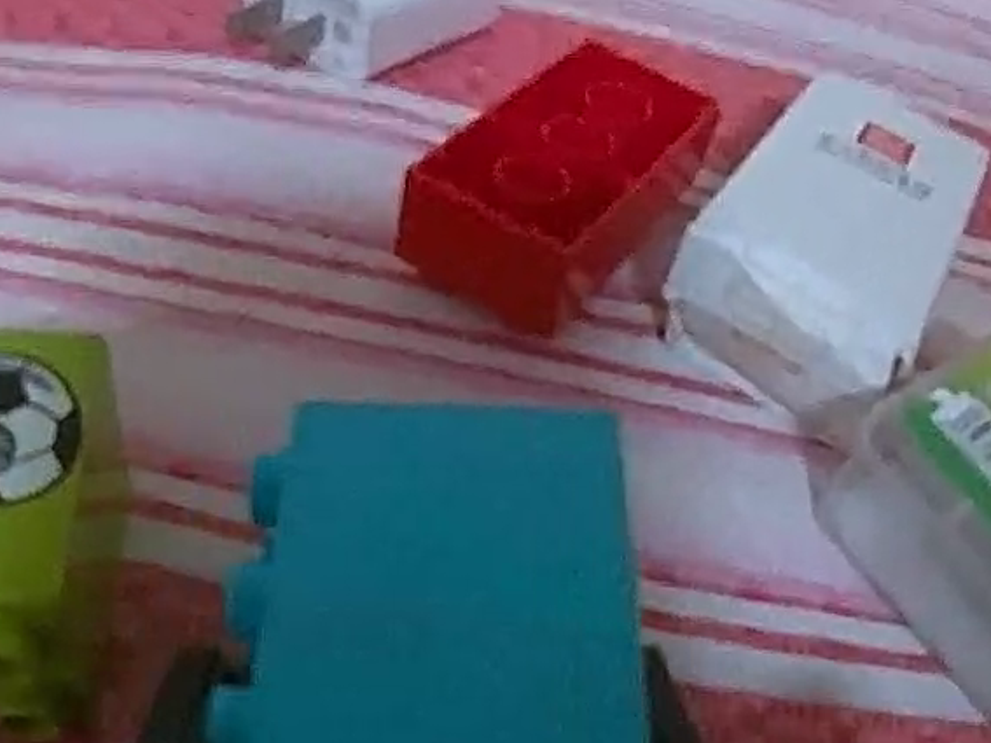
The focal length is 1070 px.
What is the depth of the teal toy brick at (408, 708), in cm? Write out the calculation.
Real size ≈ 4.1 cm
Edge pixels: (210, 708), (645, 708)
Size in the image = 645 - 210 = 435 px
Depth = focal length · real size / size in the image = 1070 · 4.1 / 435 = 10.1 cm
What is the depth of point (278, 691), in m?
0.097
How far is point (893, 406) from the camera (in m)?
0.141
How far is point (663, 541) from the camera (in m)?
0.153
